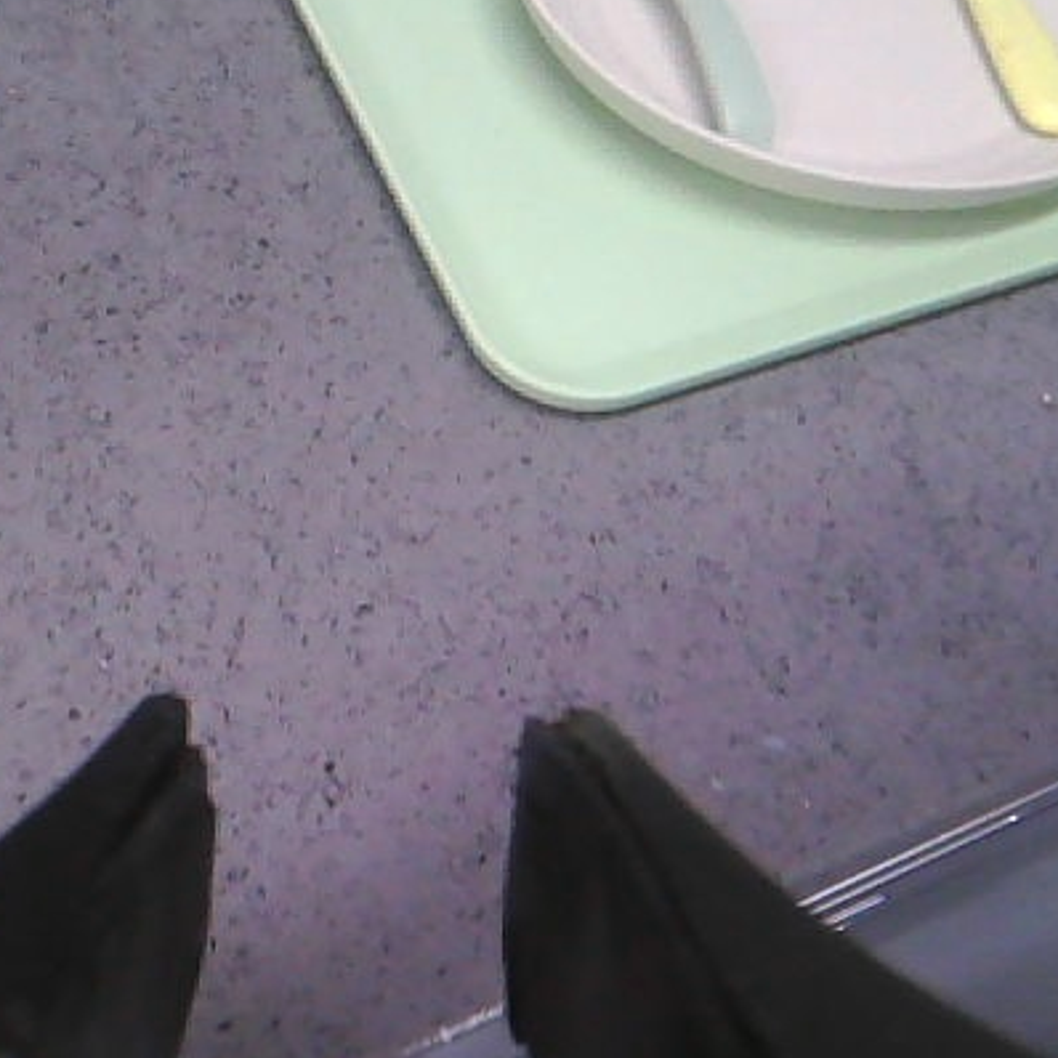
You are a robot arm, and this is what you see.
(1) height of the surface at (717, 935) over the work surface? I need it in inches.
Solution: 8.1
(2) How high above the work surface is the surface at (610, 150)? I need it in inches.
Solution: 0.0
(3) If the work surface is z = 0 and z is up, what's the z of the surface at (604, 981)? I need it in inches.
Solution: 7.4
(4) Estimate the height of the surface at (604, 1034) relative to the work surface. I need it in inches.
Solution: 7.4
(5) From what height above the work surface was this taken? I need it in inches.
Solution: 11.4
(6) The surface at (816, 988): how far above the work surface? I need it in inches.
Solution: 8.3
